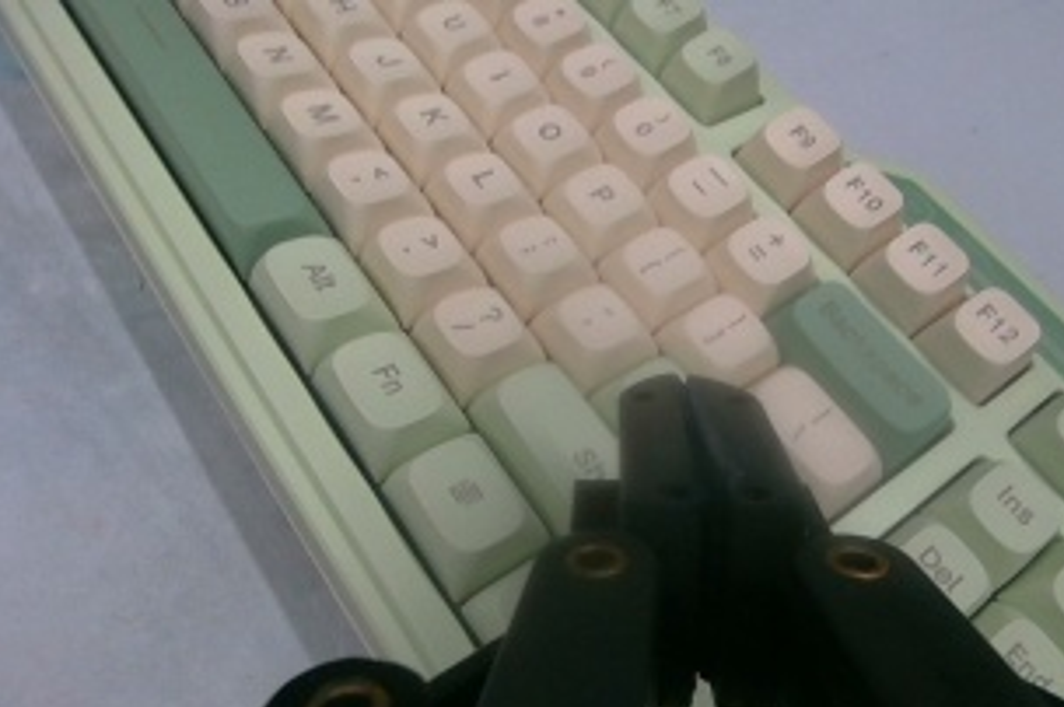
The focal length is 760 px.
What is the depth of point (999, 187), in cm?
23.7
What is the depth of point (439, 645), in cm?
11.0
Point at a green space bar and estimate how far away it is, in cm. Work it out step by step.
Pixel: (250, 201)
Endpoints: (154, 144), (234, 93)
Size in pixels = sqrt((234 - 154)^2 + (144 - 93)^2) = 95 px
Physical size ≈ 1.8 cm
Depth = focal length * physical size / size in pixels = 760 * 1.8 / 95 = 14.4 cm
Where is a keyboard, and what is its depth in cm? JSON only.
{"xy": [481, 208], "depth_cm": 14.3}
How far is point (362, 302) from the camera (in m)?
0.13
